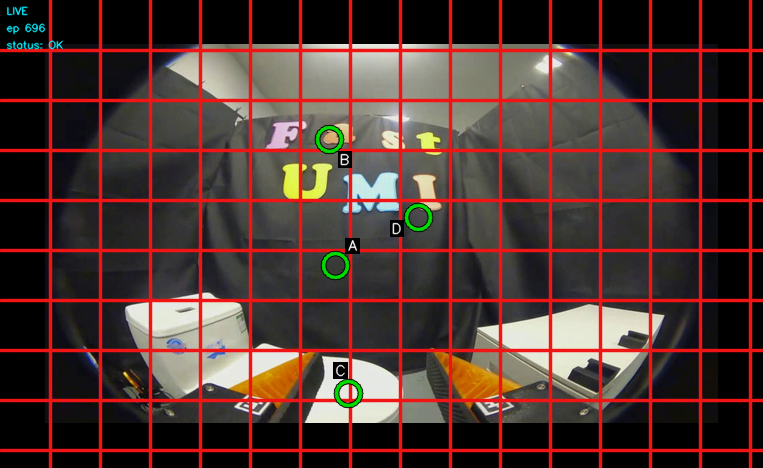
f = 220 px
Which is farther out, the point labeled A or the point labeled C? the point labeled A
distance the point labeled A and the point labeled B 1.04 m
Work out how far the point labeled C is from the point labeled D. 1.19 m
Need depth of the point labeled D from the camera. 1.37 m
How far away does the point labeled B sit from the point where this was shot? 1.43 m
